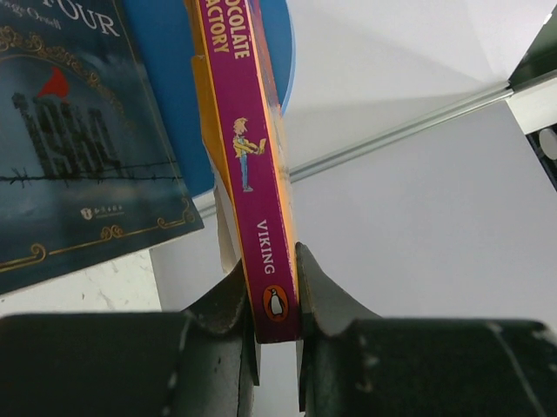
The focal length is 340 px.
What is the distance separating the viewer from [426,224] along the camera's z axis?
766 millimetres

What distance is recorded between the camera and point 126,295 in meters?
0.74

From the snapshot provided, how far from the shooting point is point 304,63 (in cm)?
49.6

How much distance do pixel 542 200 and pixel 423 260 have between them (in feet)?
0.90

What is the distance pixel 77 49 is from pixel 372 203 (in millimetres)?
709

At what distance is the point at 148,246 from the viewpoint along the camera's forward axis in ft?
0.58

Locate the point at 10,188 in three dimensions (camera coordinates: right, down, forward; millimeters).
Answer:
(-99, -8, 122)

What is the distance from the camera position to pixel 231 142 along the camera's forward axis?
8.7 centimetres

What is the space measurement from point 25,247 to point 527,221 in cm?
84.8

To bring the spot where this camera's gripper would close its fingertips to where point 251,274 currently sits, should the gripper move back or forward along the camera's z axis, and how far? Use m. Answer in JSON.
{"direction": "back", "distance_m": 0.058}

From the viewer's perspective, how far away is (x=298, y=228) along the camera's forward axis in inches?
33.39

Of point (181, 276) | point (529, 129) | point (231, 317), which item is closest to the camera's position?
point (231, 317)

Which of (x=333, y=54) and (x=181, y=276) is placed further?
(x=181, y=276)

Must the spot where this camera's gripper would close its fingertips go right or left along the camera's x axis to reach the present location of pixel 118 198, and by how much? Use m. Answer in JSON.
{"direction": "left", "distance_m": 0.080}

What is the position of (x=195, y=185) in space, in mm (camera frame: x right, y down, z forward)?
(-61, -17, 235)

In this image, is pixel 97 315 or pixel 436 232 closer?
pixel 97 315

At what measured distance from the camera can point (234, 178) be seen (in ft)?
0.29

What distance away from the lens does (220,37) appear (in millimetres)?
85

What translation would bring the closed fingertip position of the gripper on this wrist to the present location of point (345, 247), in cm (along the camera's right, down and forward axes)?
(14.9, 7.0, 65.9)

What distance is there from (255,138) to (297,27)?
0.40 meters

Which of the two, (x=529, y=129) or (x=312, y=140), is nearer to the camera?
(x=312, y=140)

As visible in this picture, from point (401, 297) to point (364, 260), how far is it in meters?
0.12

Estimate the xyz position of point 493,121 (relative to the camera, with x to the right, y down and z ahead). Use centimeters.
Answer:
(47.1, -20.0, 75.8)

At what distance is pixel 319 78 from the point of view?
53.8 centimetres

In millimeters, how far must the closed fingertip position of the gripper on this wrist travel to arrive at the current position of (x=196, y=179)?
111

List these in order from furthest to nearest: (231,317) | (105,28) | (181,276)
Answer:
(181,276) > (105,28) > (231,317)
